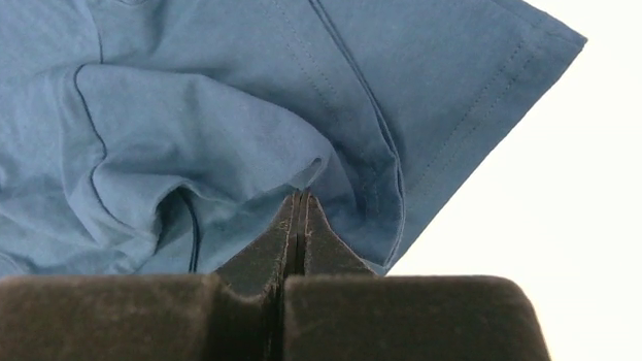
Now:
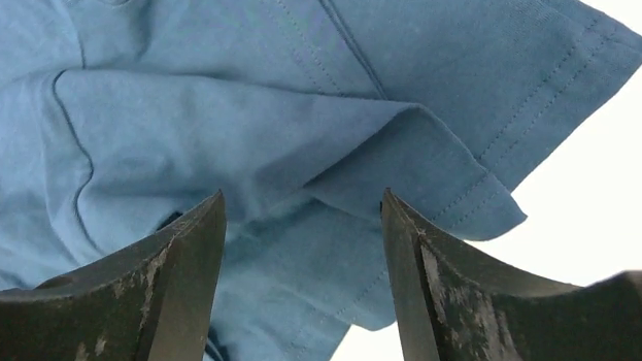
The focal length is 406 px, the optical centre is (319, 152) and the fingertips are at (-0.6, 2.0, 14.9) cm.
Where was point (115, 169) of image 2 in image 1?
[128, 153]
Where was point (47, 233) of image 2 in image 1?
[63, 211]
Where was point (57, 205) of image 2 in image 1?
[72, 186]
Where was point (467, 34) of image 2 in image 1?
[435, 31]
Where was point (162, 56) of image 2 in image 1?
[172, 51]
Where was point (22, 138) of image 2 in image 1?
[43, 126]
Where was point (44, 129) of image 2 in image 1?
[64, 117]
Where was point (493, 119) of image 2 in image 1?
[458, 103]
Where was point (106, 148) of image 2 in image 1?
[119, 134]
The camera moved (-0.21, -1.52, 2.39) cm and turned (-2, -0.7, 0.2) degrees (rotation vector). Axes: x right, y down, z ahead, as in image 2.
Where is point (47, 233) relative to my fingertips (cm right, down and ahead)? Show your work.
Match in image 1: (63, 211)
Lens distortion: small
Without the rotation = (63, 211) rotated by (2, 0.7, -0.2) degrees = (71, 197)
Disparity in y = 197 - 233 = -36 px
Pixels from centre = 197 - 152 = 45 px
Depth = (focal length * move down - pixels from centre * move ahead) / disparity = (406 * (-1.52) - 45 * 2.39) / (-36) = (-617.12 - 107.55) / (-36) = -724.67 / (-36) = 20.1 cm
Right of the camera: about -13.6 cm
Down from the camera: about 4.1 cm
From the fingertips = (right, down, depth) - fingertips = (-13.6, 4.1, 20.1) - (-0.6, 2.0, 14.9) = (-13.0, 2.1, 5.2) cm
Would closing now pinch that exact spot? no
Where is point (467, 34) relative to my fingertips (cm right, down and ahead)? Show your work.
Match in image 1: (435, 31)
Lens distortion: small
Without the rotation = (435, 31) rotated by (2, 0.7, -0.2) degrees = (441, 15)
Disparity in x = 441 - 467 = -26 px
Pixels from centre = 441 - 319 = 122 px
Depth = (focal length * move right - pixels from centre * move ahead) / disparity = (406 * (-0.21) - 122 * 2.39) / (-26) = (-85.26 - 291.58) / (-26) = -376.84 / (-26) = 14.5 cm
Right of the camera = (x - centre x) * depth / focal length = (467 - 319) * 14.5 / 406 = 5.3 cm
Down from the camera = (y - centre y) * depth / focal length = (34 - 152) * 14.5 / 406 = -4.2 cm
From the fingertips = (right, down, depth) - fingertips = (5.3, -4.2, 14.5) - (-0.6, 2.0, 14.9) = (5.9, -6.2, -0.4) cm
Would closing now pinch that exact spot? no
